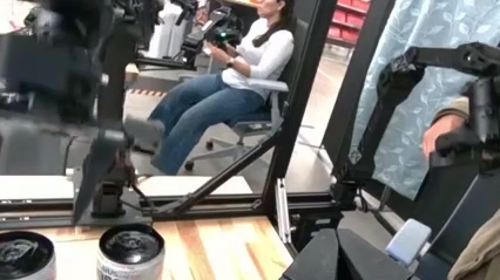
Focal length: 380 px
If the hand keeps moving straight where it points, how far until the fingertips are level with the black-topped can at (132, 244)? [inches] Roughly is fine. approximately 8 inches
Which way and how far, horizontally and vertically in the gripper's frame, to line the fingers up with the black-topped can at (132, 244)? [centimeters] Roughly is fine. left: 16 centimeters / down: 11 centimeters
